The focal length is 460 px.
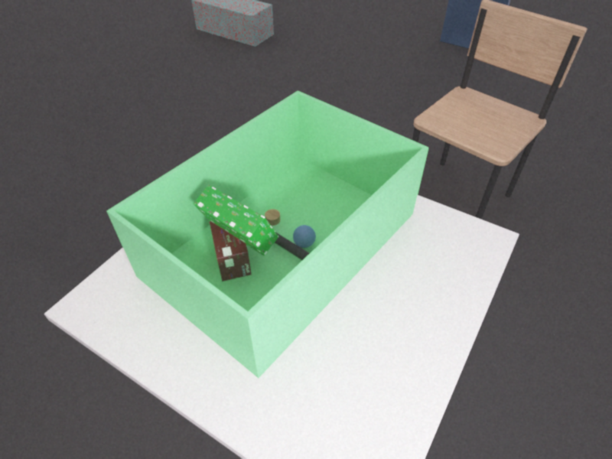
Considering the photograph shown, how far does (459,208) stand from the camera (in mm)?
2270

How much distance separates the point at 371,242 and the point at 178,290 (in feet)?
1.46

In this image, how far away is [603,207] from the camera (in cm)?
227.0

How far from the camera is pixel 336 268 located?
97.2 cm

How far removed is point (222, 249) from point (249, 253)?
115 mm

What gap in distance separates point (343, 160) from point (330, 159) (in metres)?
0.05

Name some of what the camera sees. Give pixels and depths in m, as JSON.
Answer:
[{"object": "cylinder", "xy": [272, 216], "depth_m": 1.191}, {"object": "box", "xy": [236, 219], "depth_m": 0.983}, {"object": "ball", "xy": [304, 236], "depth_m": 1.102}]

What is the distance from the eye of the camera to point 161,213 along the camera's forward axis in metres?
1.04

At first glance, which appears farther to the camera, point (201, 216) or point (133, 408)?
point (133, 408)

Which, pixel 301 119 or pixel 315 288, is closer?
pixel 315 288

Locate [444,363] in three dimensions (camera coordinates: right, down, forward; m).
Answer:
(0.282, 0.274, 0.936)

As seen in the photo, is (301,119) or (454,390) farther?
(454,390)

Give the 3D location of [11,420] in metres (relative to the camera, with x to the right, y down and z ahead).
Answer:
(-1.010, 0.654, 1.571)

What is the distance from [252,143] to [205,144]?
1545mm

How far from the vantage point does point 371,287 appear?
3.502 feet

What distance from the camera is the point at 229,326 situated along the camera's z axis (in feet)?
2.77

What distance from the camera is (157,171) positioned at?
247.2 centimetres

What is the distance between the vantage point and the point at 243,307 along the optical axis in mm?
1028
